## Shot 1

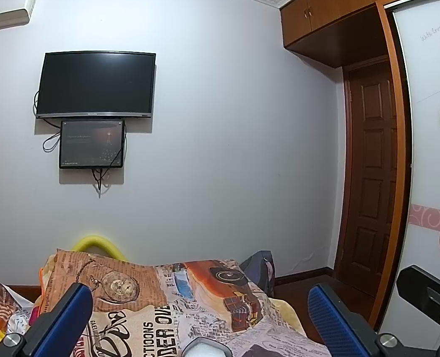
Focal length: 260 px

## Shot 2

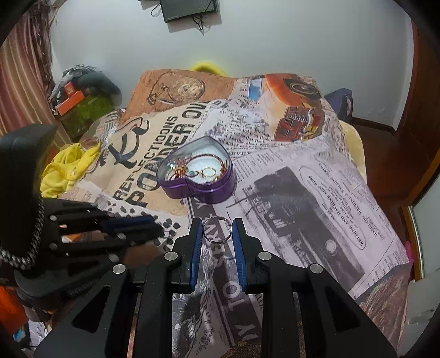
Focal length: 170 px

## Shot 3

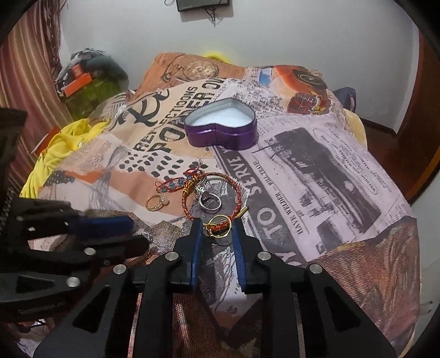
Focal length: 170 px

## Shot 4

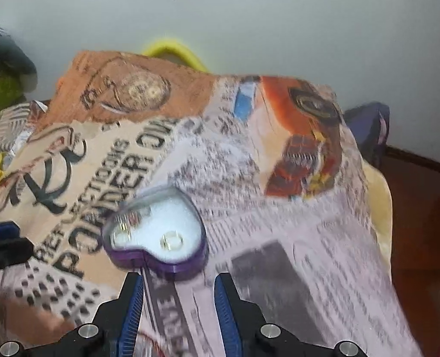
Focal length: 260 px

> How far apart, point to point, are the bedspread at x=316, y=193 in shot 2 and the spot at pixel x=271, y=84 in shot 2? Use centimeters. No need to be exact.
52 cm
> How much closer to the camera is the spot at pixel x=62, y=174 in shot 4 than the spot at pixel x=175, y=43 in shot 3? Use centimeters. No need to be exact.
74 cm
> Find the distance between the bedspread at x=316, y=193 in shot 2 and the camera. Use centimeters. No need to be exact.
18 cm
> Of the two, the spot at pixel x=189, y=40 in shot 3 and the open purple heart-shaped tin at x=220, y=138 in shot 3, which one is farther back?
the spot at pixel x=189, y=40 in shot 3
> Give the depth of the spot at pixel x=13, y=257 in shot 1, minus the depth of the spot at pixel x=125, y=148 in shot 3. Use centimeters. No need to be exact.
99 cm
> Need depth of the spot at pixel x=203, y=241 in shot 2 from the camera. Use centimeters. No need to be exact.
17 cm
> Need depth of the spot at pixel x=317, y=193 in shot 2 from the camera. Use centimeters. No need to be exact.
18 cm
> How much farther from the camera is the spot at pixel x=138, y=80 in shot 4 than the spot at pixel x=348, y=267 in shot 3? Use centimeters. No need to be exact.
50 cm
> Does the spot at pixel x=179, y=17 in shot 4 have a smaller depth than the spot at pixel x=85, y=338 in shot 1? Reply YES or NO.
NO
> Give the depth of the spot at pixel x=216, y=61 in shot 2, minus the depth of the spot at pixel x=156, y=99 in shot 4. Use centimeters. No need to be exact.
53 cm
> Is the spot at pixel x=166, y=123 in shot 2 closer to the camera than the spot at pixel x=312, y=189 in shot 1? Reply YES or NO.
YES
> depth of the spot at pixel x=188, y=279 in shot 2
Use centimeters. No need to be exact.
7 cm
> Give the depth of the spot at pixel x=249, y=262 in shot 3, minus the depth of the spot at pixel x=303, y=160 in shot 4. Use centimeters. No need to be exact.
-33 cm
